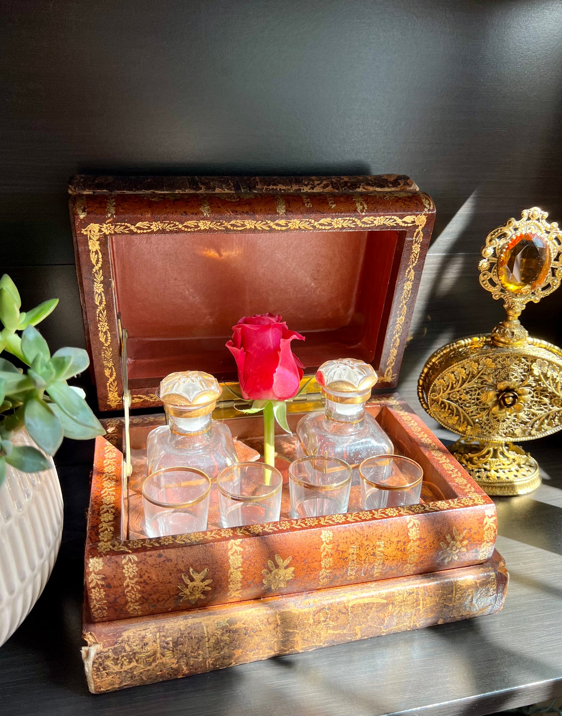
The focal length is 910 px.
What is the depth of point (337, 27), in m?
0.636
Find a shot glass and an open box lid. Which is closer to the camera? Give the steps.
Shot glass: pixel (175, 501), depth ≈ 59.8 cm
Open box lid: pixel (243, 269), depth ≈ 68.2 cm
Comparison: 59.8 < 68.2
Answer: shot glass
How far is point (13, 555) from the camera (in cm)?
52.7
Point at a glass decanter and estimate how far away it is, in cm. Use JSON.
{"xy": [344, 416], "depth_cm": 64.4}
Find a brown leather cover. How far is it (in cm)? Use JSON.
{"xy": [283, 623], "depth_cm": 56.1}
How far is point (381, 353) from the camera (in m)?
0.694
